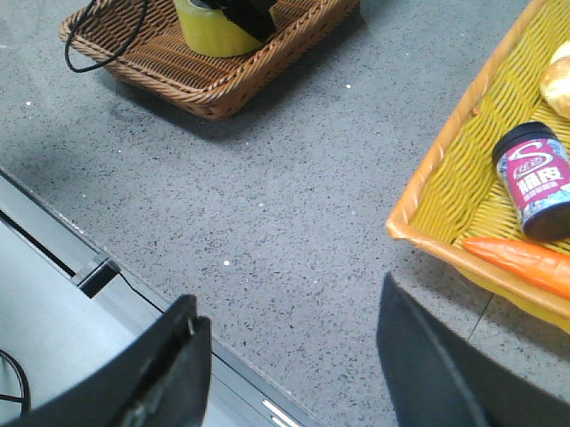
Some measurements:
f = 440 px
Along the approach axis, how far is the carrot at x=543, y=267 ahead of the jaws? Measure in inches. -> Around 6.1 inches to go.
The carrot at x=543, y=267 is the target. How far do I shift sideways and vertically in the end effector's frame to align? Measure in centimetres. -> It's 16.3 centimetres right and 6.7 centimetres down in the gripper's frame.
